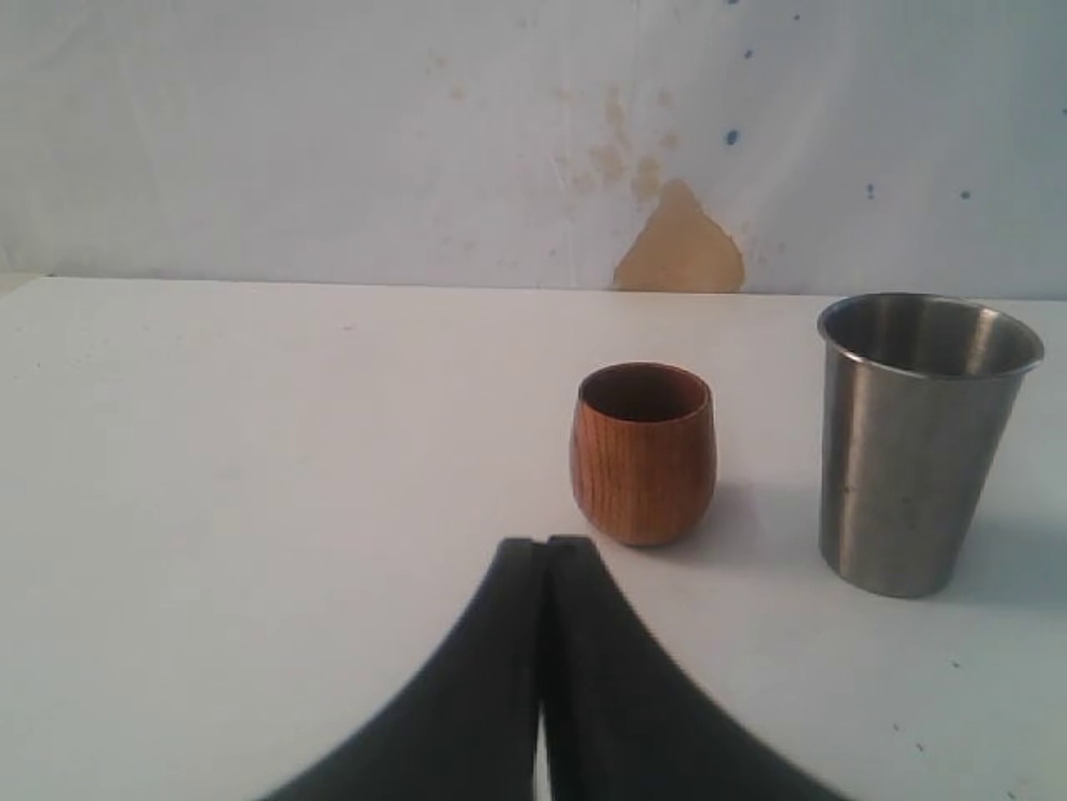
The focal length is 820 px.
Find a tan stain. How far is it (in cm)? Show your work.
Pixel: (681, 247)
Edge pixels: (642, 230), (739, 289)
Span in the image = sqrt((739 - 642)^2 + (289 - 230)^2) = 114 px
Physical span ≈ 9.7 cm
Depth = focal length * physical span / span in the image = 820 * 9.7 / 114 = 69.8 cm
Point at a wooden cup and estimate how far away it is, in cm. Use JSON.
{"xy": [646, 453], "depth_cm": 39.5}
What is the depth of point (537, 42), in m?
0.62
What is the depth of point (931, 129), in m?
0.61
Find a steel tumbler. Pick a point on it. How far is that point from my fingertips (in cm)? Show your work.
Where the fingertips would meet: pixel (541, 582), depth ≈ 12.0 cm
Steel tumbler: pixel (916, 443), depth ≈ 34.5 cm
Ahead = object depth - fingertip depth = 34.5 - 12.0 = 22.5 cm
Right of the fingertips ≈ 15.9 cm
Down from the fingertips ≈ 0.1 cm
Total distance = sqrt(ahead^2 + right^2 + down^2) = sqrt(22.5^2 + 15.9^2 + 0.1^2) = 27.6 cm
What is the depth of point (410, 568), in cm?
41.1
